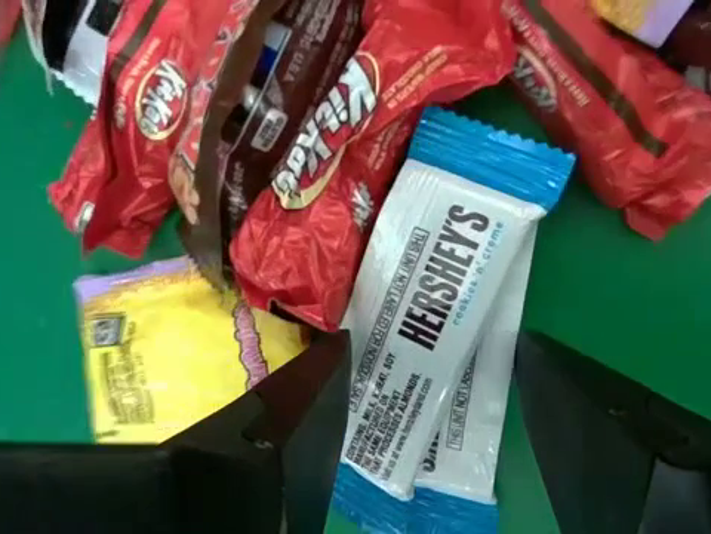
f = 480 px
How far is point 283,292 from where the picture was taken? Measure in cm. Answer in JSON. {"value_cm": 10.3}
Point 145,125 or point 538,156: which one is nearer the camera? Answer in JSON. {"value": "point 538,156"}
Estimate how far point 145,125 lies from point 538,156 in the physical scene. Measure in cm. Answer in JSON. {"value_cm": 9.4}
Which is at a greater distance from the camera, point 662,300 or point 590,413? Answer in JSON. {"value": "point 662,300"}
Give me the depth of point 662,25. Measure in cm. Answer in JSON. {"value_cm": 8.6}
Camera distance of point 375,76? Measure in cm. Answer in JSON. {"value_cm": 9.4}
